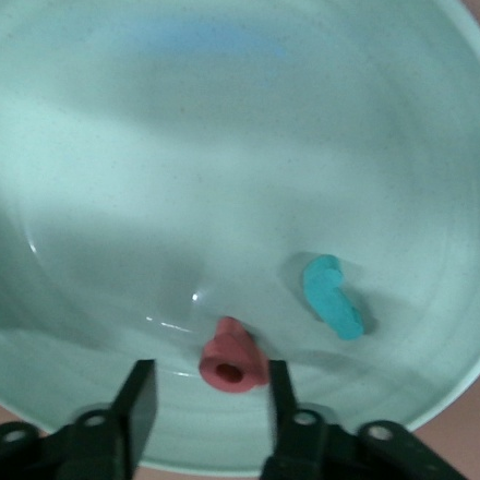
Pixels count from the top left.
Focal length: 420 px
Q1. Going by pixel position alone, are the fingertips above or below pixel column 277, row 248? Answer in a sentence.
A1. In the photo, the fingertips are below pixel column 277, row 248.

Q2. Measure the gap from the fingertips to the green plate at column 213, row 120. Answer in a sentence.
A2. The straight-line distance between the gripper tips and the green plate at column 213, row 120 is 10.1 cm.

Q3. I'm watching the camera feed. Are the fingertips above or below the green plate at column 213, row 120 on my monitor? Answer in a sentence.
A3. In the image, the fingertips are below the green plate at column 213, row 120.

